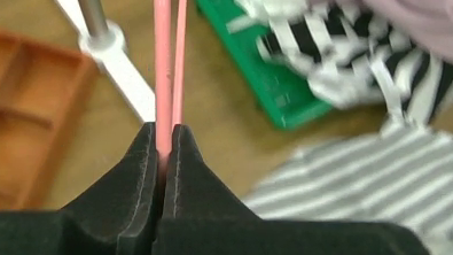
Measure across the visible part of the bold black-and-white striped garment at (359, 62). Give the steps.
Physical size ≈ 18.9 cm
Opposite edges: (288, 20), (441, 111)
Size in the image = √((441 − 288)² + (111 − 20)²) = 178 px
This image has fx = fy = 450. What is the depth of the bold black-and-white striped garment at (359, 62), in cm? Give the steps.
Distance from the camera = focal length × physical size ÷ size in the image = 450 × 18.9 ÷ 178 = 47.8 cm
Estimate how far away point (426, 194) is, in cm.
43.4
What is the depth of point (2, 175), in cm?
50.5
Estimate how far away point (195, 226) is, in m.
0.033
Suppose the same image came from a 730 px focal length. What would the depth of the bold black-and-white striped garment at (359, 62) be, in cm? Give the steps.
Distance from the camera = focal length × physical size ÷ size in the image = 730 × 18.9 ÷ 178 = 77.5 cm
